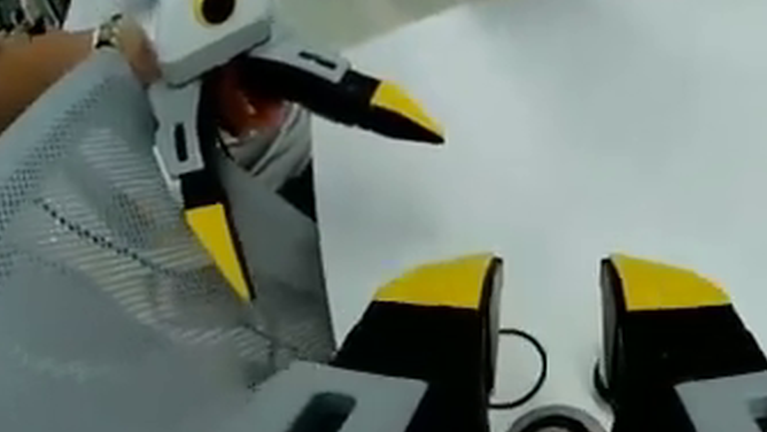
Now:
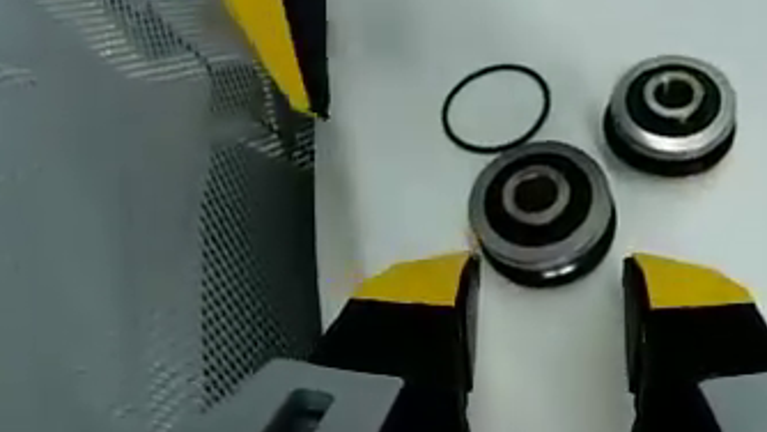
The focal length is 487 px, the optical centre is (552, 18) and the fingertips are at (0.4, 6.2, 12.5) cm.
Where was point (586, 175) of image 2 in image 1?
[587, 428]
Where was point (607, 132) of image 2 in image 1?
[597, 379]
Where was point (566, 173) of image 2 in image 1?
[572, 430]
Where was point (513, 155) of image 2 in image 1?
[528, 416]
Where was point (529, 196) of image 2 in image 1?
out of view
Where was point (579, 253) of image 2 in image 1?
out of view
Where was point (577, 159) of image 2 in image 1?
[578, 417]
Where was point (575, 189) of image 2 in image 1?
out of view
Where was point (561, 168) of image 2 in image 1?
[568, 427]
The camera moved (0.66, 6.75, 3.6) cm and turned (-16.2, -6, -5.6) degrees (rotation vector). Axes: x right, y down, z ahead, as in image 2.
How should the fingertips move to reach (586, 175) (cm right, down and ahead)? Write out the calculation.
In image 1: (587, 428)
Lens distortion: too large to triangulate
Depth ≈ 13.6 cm
Right of the camera ≈ 1.0 cm
Down from the camera ≈ 4.6 cm
From the fingertips = (right, down, depth) - fingertips = (1.0, 4.6, 13.6) - (0.4, 6.2, 12.5) = (0.6, -1.6, 1.1) cm
Between the fingers? maybe
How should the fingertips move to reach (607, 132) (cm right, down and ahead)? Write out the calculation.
In image 1: (597, 379)
Lens distortion: too large to triangulate
Depth ≈ 15.8 cm
Right of the camera = (x - centre x) · depth / focal length = (607 - 552) · 15.8 / 487 = 1.8 cm
Down from the camera = (y - centre y) · depth / focal length = (132 - 18) · 15.8 / 487 = 3.7 cm
From the fingertips = (right, down, depth) - fingertips = (1.8, 3.7, 15.8) - (0.4, 6.2, 12.5) = (1.4, -2.5, 3.3) cm
Between the fingers? no
